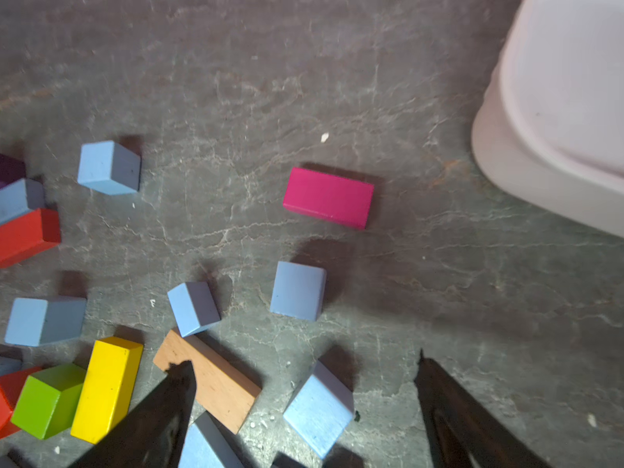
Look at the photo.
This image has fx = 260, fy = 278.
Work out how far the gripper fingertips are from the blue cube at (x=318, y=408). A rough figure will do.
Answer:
~7 centimeters
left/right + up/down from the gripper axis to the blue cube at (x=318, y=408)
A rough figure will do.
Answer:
1 centimeter to the right, then 6 centimeters down
